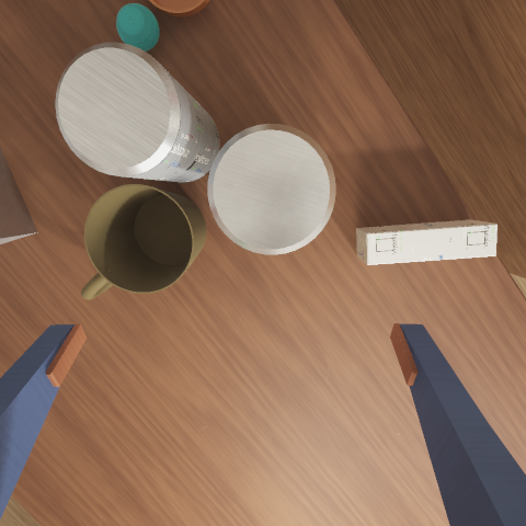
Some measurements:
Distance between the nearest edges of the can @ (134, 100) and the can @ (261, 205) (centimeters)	2.0 centimetres
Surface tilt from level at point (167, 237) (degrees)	0 degrees
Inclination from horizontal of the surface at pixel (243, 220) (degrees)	0 degrees
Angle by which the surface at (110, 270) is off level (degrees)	85 degrees
